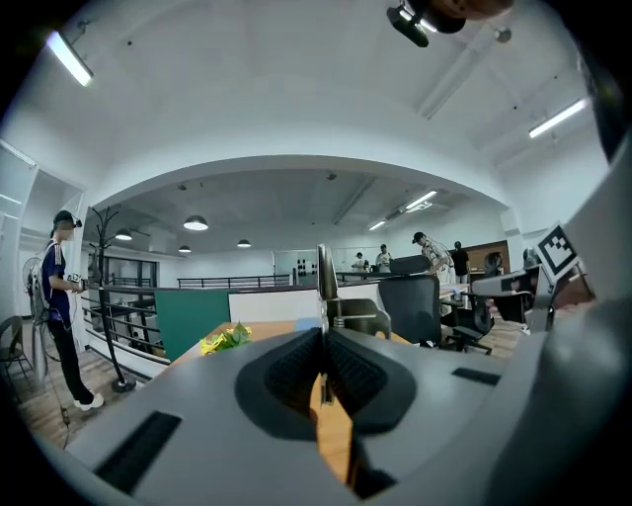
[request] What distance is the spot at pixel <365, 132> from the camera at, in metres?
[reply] 1.356 metres
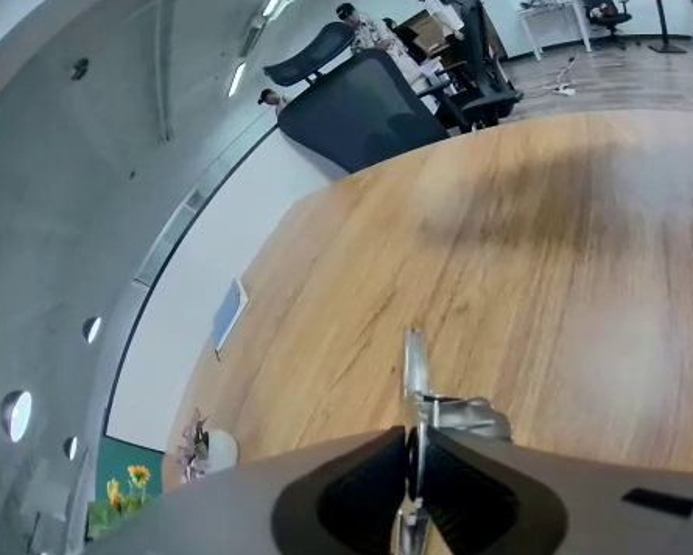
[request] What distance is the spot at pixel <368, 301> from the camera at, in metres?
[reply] 0.237 metres
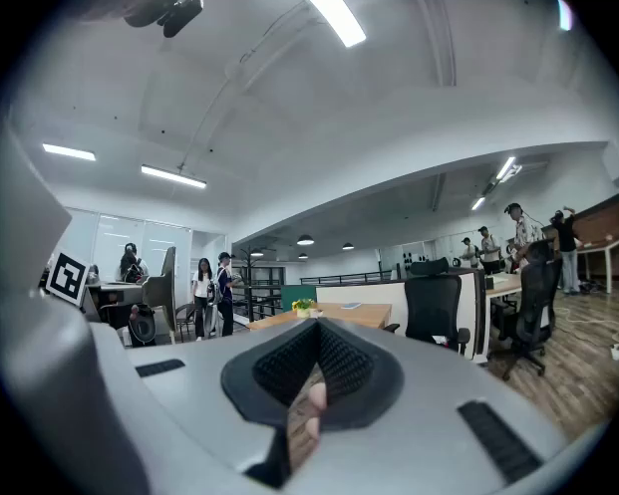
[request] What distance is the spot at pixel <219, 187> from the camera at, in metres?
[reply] 3.665 metres
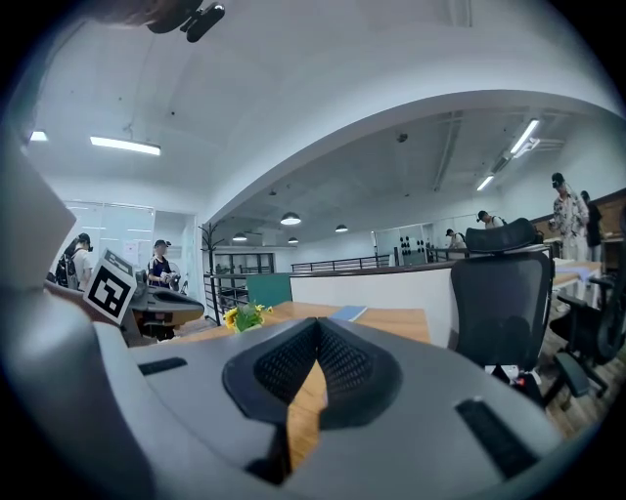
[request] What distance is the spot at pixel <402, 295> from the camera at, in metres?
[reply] 0.737 metres
